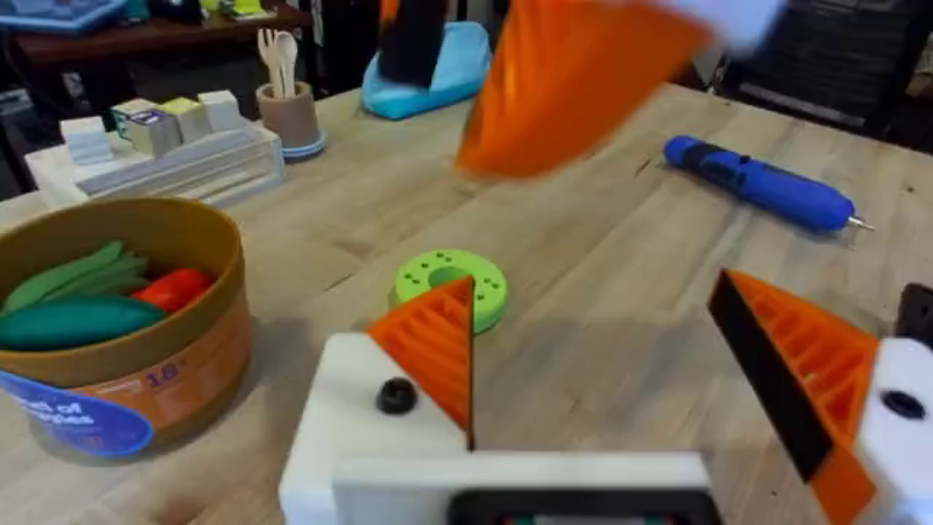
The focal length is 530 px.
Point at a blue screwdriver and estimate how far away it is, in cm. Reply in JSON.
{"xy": [758, 184], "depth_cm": 56.4}
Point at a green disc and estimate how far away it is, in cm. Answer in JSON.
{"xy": [489, 289], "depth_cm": 41.2}
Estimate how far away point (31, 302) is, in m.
0.28
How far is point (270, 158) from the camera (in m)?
0.54
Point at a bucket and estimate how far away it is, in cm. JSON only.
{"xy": [174, 343], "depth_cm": 26.3}
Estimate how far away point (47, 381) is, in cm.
24.4
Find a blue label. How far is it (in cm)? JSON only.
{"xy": [73, 416], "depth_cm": 26.3}
